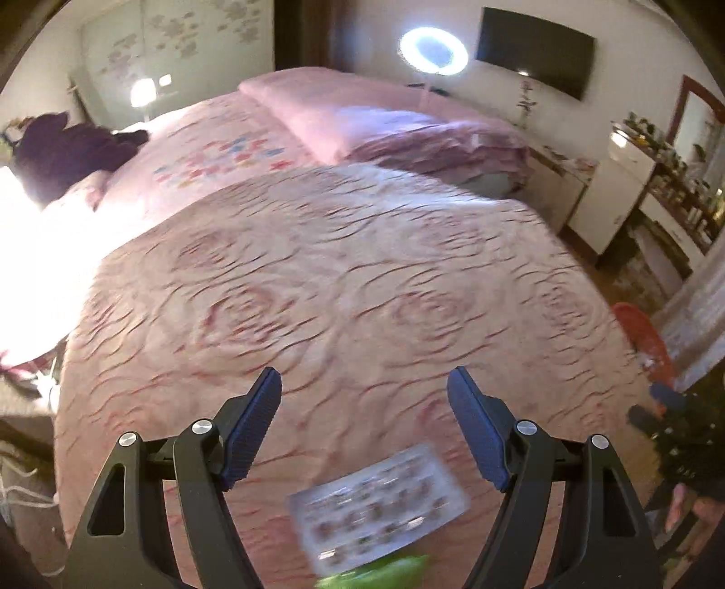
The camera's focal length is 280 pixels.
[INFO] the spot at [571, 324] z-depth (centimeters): 23
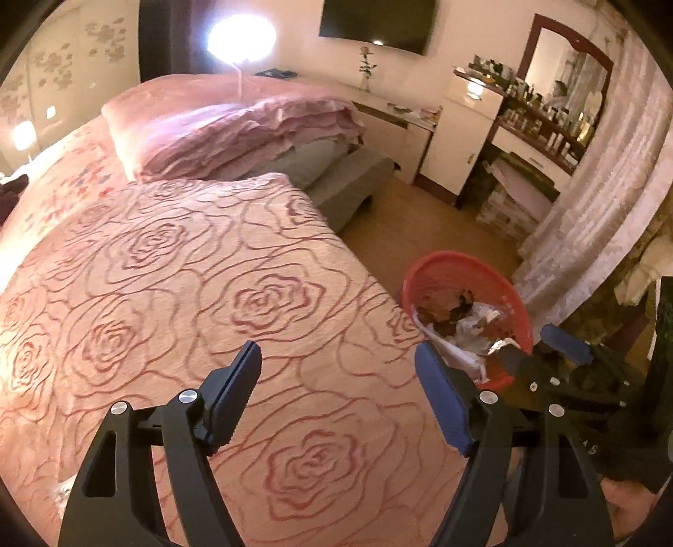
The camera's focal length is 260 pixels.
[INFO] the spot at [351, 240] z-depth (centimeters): 112
